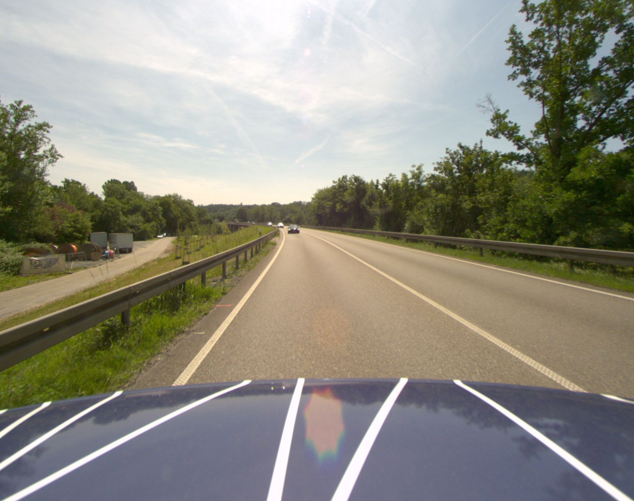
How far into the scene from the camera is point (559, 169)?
1204 centimetres

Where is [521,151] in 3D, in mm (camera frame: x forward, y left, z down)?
(14549, -9663, -4705)

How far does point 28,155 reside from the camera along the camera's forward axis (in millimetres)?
34836

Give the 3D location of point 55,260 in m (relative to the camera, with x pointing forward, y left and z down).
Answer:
(27.88, 24.97, 0.88)

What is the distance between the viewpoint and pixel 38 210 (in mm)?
41778

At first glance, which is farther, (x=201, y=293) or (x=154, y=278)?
(x=154, y=278)

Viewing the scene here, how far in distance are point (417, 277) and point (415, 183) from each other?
74.8ft

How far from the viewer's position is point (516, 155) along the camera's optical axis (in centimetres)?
1524

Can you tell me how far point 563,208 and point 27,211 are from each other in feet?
164

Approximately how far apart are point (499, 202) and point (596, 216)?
5.35 metres

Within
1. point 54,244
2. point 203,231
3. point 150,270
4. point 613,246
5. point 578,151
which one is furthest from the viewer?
point 203,231

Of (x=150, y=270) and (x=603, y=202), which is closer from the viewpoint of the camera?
(x=603, y=202)

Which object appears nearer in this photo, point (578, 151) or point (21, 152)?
point (578, 151)

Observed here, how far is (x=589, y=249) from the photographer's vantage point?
12.3 m

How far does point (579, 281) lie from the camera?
7.91 meters

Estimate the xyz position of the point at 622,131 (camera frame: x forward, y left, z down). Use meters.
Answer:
(11.47, -11.21, -4.42)

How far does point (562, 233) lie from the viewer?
11.9 m

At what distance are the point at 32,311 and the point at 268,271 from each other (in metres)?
14.4

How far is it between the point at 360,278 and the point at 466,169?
16227 millimetres

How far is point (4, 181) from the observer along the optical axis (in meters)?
34.2

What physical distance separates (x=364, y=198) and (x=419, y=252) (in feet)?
103

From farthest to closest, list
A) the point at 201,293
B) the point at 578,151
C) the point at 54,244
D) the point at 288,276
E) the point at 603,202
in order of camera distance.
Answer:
the point at 54,244 > the point at 578,151 > the point at 603,202 > the point at 288,276 > the point at 201,293

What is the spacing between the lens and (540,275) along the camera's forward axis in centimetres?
898
